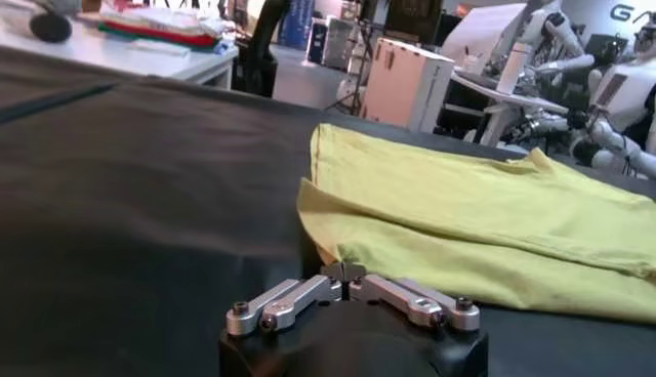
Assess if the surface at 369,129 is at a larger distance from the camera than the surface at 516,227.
Yes
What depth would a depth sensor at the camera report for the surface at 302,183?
The estimated depth of the surface at 302,183 from the camera is 31.9 cm.
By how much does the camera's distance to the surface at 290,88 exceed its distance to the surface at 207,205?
Depth-wise, the surface at 290,88 exceeds the surface at 207,205 by 376.2 cm.
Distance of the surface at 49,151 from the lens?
Along the camera's viewing axis, the surface at 49,151 is 31.4 cm out.
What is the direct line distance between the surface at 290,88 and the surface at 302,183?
Measured point to point, the surface at 290,88 and the surface at 302,183 are 395.1 cm apart.
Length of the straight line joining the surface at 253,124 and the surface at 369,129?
Taking depth into account, the surface at 253,124 and the surface at 369,129 are 19.9 cm apart.
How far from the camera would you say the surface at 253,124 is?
The surface at 253,124 is at a depth of 48.2 cm.
